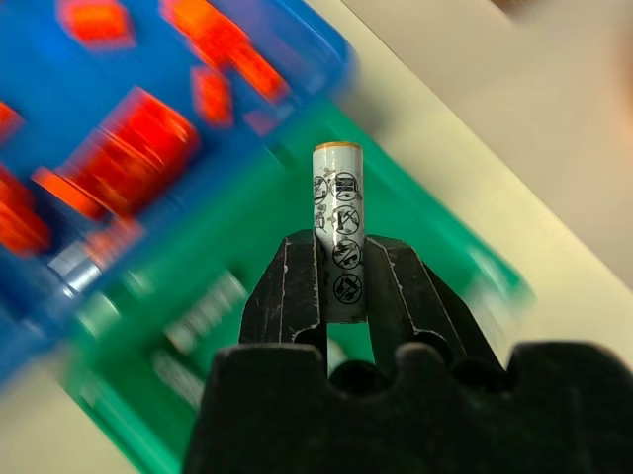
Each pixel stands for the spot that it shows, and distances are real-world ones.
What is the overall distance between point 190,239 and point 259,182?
4.3cm

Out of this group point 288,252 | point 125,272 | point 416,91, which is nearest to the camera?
point 288,252

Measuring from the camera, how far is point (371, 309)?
93 millimetres

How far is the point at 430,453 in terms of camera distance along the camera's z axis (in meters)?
0.046

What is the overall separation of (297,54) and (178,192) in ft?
0.335

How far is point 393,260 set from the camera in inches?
3.23

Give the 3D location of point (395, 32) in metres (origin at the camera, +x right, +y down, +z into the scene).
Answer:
(0.058, -0.143, 0.270)

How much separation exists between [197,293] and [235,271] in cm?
2.4

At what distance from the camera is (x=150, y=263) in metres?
0.171

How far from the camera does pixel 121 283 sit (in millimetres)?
169

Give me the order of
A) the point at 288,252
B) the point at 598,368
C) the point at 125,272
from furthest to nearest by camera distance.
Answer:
the point at 125,272, the point at 288,252, the point at 598,368

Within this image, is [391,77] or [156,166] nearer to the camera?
[156,166]

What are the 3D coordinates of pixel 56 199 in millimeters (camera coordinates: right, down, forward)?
(-140, -20, 212)

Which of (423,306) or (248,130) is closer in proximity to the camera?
(423,306)

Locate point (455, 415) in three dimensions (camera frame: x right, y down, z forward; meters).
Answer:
(0.019, 0.024, 0.051)

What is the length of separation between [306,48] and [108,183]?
0.419 feet

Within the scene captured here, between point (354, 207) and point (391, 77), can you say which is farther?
point (391, 77)

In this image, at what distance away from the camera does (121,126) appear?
207 mm

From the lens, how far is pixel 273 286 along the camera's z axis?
73 mm

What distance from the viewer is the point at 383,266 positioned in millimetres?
84

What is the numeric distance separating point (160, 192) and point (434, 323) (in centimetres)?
18.8

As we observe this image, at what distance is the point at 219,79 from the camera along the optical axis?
238 mm

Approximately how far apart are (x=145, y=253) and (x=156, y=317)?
0.133 feet
